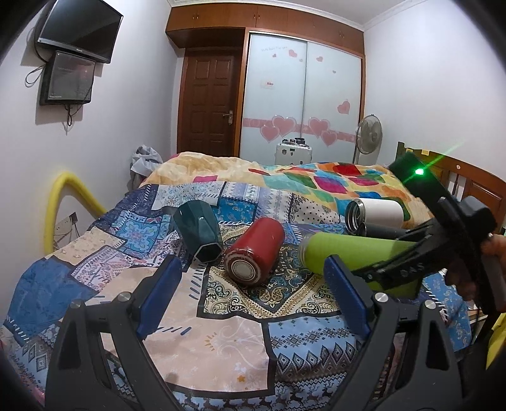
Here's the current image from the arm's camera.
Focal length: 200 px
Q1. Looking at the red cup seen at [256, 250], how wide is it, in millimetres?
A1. about 58mm

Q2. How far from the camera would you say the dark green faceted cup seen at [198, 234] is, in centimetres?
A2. about 26.6cm

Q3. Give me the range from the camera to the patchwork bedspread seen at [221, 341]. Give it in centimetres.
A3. about 15.3cm

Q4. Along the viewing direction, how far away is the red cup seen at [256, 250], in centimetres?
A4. about 22.8cm

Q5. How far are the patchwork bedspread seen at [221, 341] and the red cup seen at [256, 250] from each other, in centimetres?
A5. about 11.4cm

